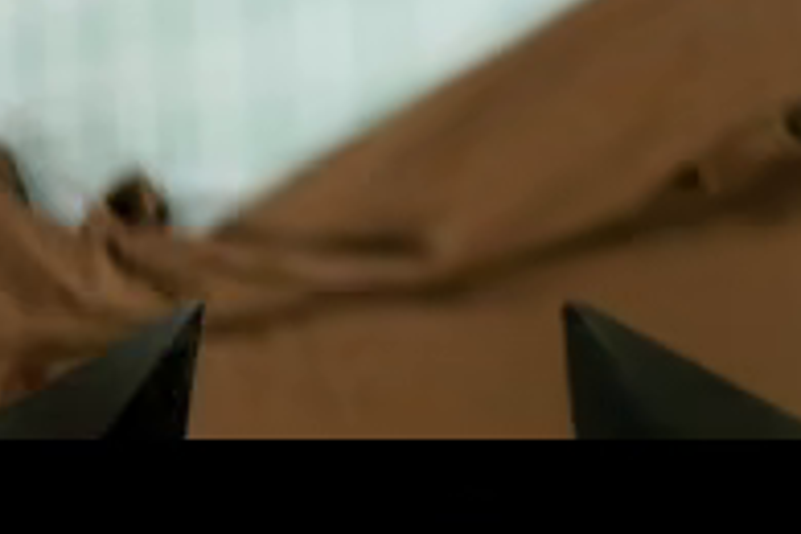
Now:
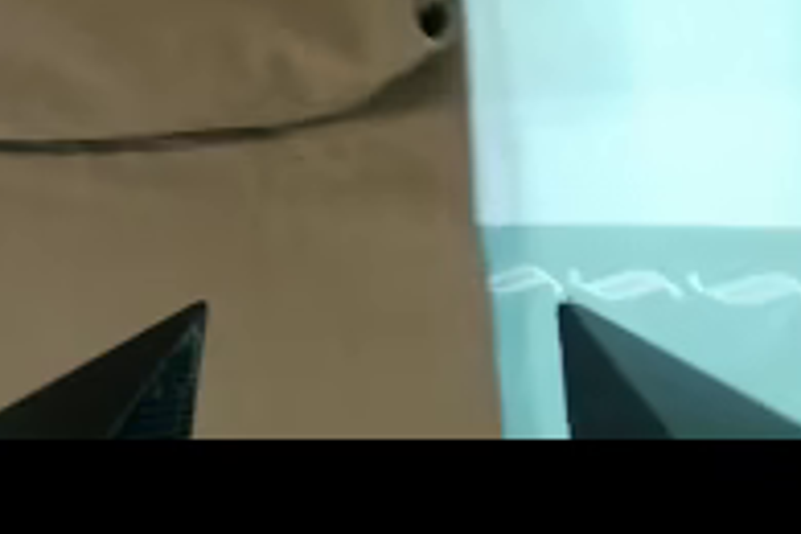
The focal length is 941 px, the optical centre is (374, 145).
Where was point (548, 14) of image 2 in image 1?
out of view
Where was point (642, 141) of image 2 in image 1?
out of view
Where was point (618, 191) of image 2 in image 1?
out of view
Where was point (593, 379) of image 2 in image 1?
on the gripper
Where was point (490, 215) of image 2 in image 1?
out of view
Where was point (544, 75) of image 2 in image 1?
out of view
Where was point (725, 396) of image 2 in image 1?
on the gripper
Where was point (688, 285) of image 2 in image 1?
out of view
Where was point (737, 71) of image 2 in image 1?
out of view
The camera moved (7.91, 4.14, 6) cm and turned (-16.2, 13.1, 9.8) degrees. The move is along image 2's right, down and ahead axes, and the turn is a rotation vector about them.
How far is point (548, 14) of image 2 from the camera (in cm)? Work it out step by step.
Match in image 1: out of view, so can't triangulate
Depth by eye ≈ 27.4 cm
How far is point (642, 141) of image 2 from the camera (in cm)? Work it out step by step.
Match in image 1: out of view, so can't triangulate
Depth by eye ≈ 27.5 cm
